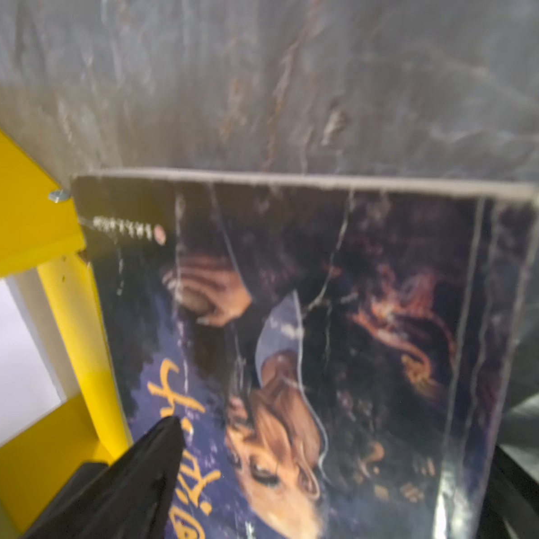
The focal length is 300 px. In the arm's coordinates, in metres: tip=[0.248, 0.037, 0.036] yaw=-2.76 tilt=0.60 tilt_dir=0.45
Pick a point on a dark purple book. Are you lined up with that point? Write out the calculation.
Dark purple book: pixel (311, 306)
Where the gripper would land if lowered vertically: (311, 432)
Error right in the picture ≈ 0.000 m
Error up in the picture ≈ 0.045 m
Picture right, in the arm's axes = (cos(yaw), sin(yaw)) = (cos(-2.76), sin(-2.76)) = (-0.928, -0.372)
Picture up, in the arm's axes = (-sin(yaw), cos(yaw)) = (0.372, -0.928)
Move = error right × picture right + error up × picture up = 0.000 × (-0.928, -0.372) + 0.045 × (0.372, -0.928) = (0.017, -0.042) m
New position = tip + move = (0.248, 0.037) + (0.017, -0.042) = (0.265, -0.005) m
Length of the move = √(0.017² + (-0.042)²) = 0.045 m
Lined up (within 0.02 m)? 0.045 ≥ 0.02, so no
